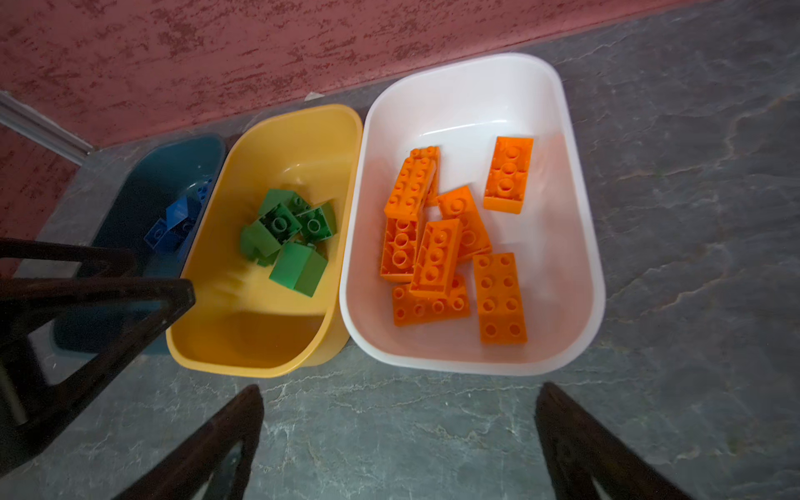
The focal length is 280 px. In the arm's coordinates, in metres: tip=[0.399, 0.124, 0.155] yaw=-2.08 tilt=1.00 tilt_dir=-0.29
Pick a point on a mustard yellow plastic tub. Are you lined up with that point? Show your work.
Mustard yellow plastic tub: pixel (254, 328)
Where the gripper would land if lowered straight down: (452, 402)
Offset right in the picture ≈ -0.192 m
Offset up in the picture ≈ 0.063 m
Picture right, in the arm's axes = (cos(yaw), sin(yaw)) = (cos(-2.08), sin(-2.08)) = (-0.487, -0.873)
Picture up, in the arm's axes = (-sin(yaw), cos(yaw)) = (0.873, -0.487)
Move = offset right · picture right + offset up · picture up = -0.192 · (-0.487, -0.873) + 0.063 · (0.873, -0.487) = (0.149, 0.137) m
Target = tip + move = (0.399, 0.124) + (0.149, 0.137) = (0.548, 0.261) m
Length of the move = √(0.149² + 0.137²) = 0.202 m
Lined up (within 0.02 m)? 0.202 ≥ 0.02, so no
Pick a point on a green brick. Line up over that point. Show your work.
Green brick: pixel (298, 269)
Where the gripper would land if lowered straight down: (452, 402)
Offset right in the picture ≈ -0.125 m
Offset up in the picture ≈ 0.102 m
Picture right, in the arm's axes = (cos(yaw), sin(yaw)) = (cos(-2.08), sin(-2.08)) = (-0.487, -0.873)
Picture up, in the arm's axes = (-sin(yaw), cos(yaw)) = (0.873, -0.487)
Move = offset right · picture right + offset up · picture up = -0.125 · (-0.487, -0.873) + 0.102 · (0.873, -0.487) = (0.150, 0.059) m
Target = tip + move = (0.399, 0.124) + (0.150, 0.059) = (0.549, 0.183) m
Length of the move = √(0.150² + 0.059²) = 0.161 m
Lined up already (within 0.02 m)? 0.161 ≥ 0.02, so no
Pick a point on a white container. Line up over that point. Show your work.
White container: pixel (451, 106)
Where the gripper would land if lowered straight down: (452, 402)
Offset right in the picture ≈ 0.032 m
Offset up in the picture ≈ 0.249 m
Picture right, in the arm's axes = (cos(yaw), sin(yaw)) = (cos(-2.08), sin(-2.08)) = (-0.487, -0.873)
Picture up, in the arm's axes = (-sin(yaw), cos(yaw)) = (0.873, -0.487)
Move = offset right · picture right + offset up · picture up = 0.032 · (-0.487, -0.873) + 0.249 · (0.873, -0.487) = (0.202, -0.149) m
Target = tip + move = (0.399, 0.124) + (0.202, -0.149) = (0.601, -0.025) m
Length of the move = √(0.202² + (-0.149)²) = 0.251 m
Lined up already (within 0.02 m)? 0.251 ≥ 0.02, so no
